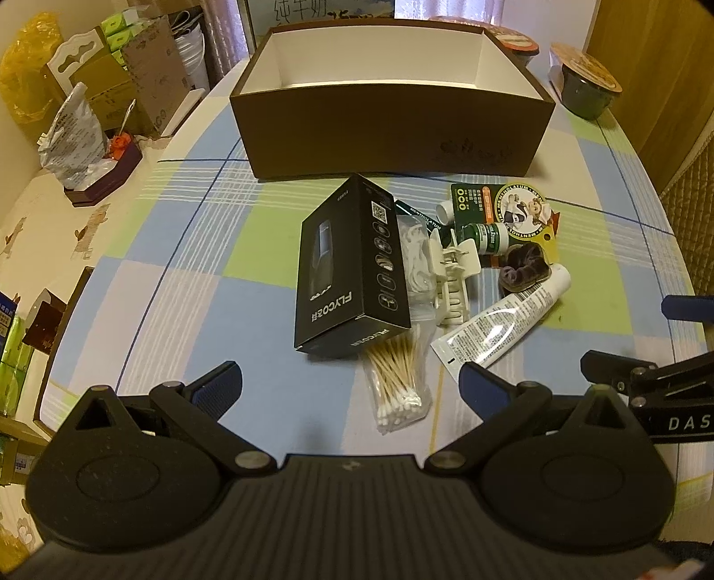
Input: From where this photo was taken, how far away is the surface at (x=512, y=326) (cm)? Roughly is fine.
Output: 25 cm
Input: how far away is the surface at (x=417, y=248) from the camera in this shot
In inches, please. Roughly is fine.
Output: 11 in
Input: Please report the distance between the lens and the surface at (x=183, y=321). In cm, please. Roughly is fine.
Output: 28 cm
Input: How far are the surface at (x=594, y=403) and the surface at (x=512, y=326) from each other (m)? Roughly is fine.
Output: 0.19 m
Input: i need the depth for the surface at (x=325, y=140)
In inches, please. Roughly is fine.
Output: 13 in
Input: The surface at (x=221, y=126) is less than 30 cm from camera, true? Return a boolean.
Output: False
